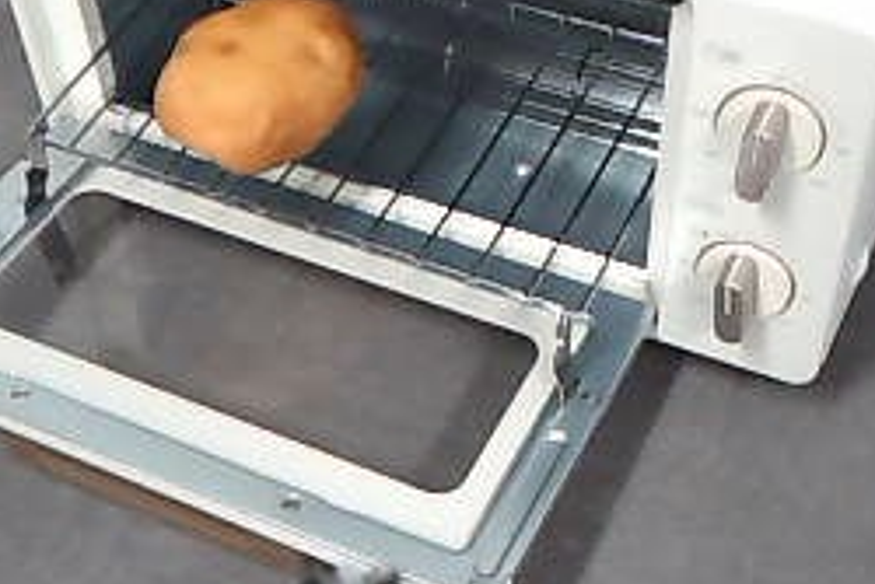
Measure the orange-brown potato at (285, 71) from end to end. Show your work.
Actual span ≈ 8.4 cm
Edges: (161, 126), (360, 39)
Span in the image = √((360 - 161)² + (126 - 39)²) = 217 px
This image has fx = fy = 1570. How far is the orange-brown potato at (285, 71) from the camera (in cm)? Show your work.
Distance = focal length × actual span / span in the image = 1570 × 8.4 / 217 = 60.8 cm
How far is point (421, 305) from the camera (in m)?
0.691
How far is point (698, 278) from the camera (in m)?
0.596
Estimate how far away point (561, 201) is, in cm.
66.2
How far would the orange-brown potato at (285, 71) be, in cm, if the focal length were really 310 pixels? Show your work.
Distance = focal length × actual span / span in the image = 310 × 8.4 / 217 = 12.0 cm
